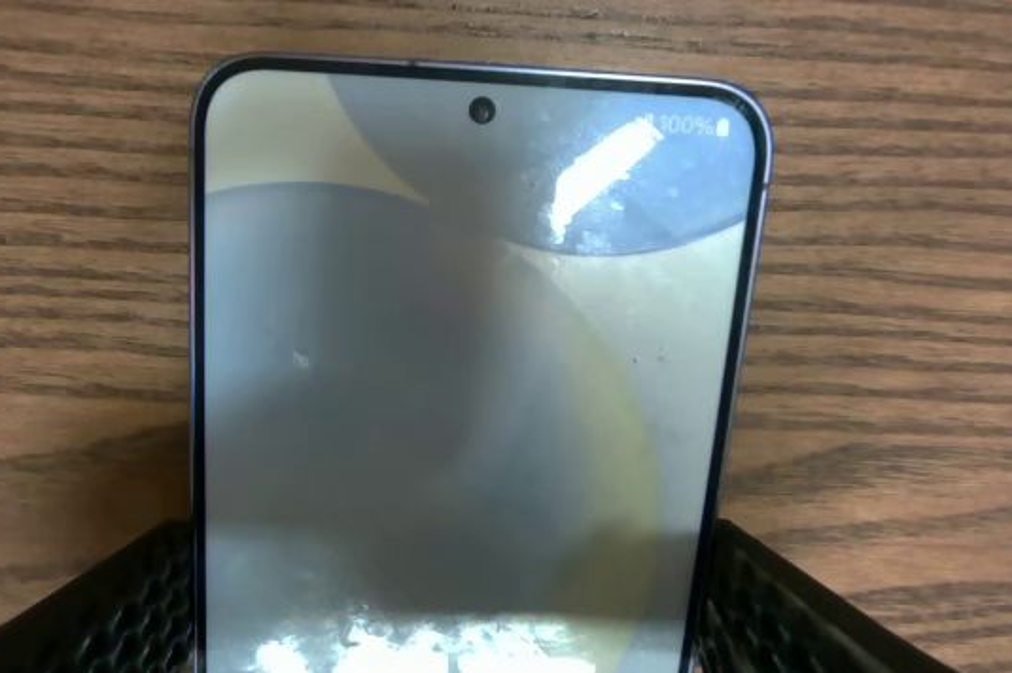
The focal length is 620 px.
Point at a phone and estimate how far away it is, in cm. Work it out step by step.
Pixel: (477, 225)
Edges: (191, 367), (738, 367)
Span in pixels = 738 − 191 = 547 px
Physical span ≈ 7.4 cm
Depth = focal length × physical span / span in pixels = 620 × 7.4 / 547 = 8.4 cm
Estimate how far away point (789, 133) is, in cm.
8.7
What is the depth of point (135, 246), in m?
0.09
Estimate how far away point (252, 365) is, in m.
0.08
